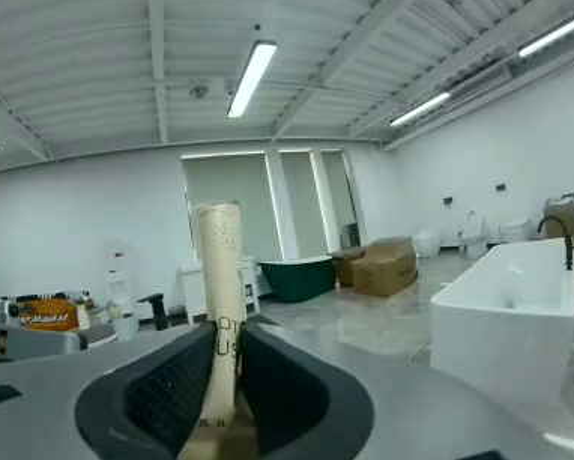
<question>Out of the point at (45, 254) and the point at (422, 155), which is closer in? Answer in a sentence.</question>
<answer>For the point at (45, 254) versus the point at (422, 155), closer to the camera is the point at (45, 254).</answer>
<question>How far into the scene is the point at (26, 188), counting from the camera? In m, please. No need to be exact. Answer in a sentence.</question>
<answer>From the lens, the point at (26, 188) is about 2.0 metres away.</answer>
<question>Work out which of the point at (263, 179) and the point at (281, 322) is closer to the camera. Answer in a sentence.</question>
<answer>In the comparison between the point at (263, 179) and the point at (281, 322), the closer to the camera is the point at (281, 322).</answer>
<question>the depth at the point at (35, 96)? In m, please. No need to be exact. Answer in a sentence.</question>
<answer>Looking through the camera, the point at (35, 96) is about 1.2 metres away.</answer>
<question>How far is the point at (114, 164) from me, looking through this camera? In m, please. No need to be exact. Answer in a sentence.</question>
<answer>Seen from the camera, the point at (114, 164) lies at a depth of 2.8 metres.</answer>
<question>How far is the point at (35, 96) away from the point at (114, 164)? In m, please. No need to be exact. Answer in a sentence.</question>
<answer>In the real scene, the point at (35, 96) and the point at (114, 164) are separated by 1.6 metres, point to point.</answer>
